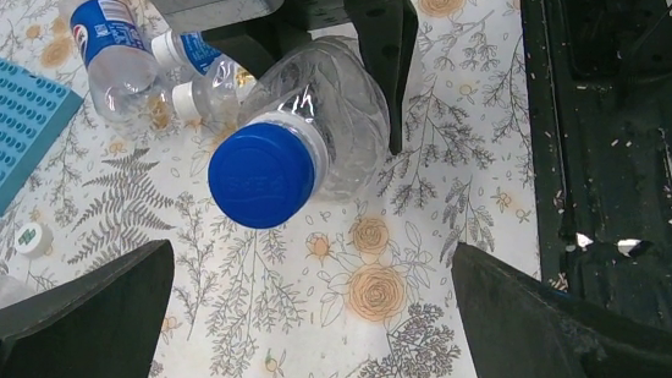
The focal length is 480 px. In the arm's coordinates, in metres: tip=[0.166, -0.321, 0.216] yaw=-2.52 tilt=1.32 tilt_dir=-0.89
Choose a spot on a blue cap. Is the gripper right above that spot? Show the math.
Blue cap: at (260, 170)
Where the gripper would land: (388, 343)
Offset right in the image ~ -0.009 m
Offset up in the image ~ 0.018 m
Image right, in the arm's axes = (cos(yaw), sin(yaw)) = (cos(-2.52), sin(-2.52)) = (-0.813, -0.582)
Image up, in the arm's axes = (-sin(yaw), cos(yaw)) = (0.582, -0.813)
Move = offset right * image right + offset up * image up = -0.009 * (-0.813, -0.582) + 0.018 * (0.582, -0.813) = (0.018, -0.009) m
Goal = tip + move = (0.166, -0.321) + (0.018, -0.009) = (0.184, -0.330) m
Distance to move = sqrt(0.018**2 + (-0.009)**2) = 0.02012 m
Lined up (within 0.02 m)? 0.02012 >= 0.02, so no
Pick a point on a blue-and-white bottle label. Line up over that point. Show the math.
Blue-and-white bottle label: at (103, 21)
Where the gripper would land: (388, 343)
Offset right in the image ~ -0.229 m
Offset up in the image ~ 0.274 m
Image right, in the arm's axes = (cos(yaw), sin(yaw)) = (cos(-2.52), sin(-2.52)) = (-0.813, -0.582)
Image up, in the arm's axes = (-sin(yaw), cos(yaw)) = (0.582, -0.813)
Move = offset right * image right + offset up * image up = -0.229 * (-0.813, -0.582) + 0.274 * (0.582, -0.813) = (0.346, -0.089) m
Goal = tip + move = (0.166, -0.321) + (0.346, -0.089) = (0.512, -0.410) m
Distance to move = sqrt(0.346**2 + (-0.089)**2) = 0.357 m
Lined up before moving (within 0.02 m)? 0.357 >= 0.02, so no
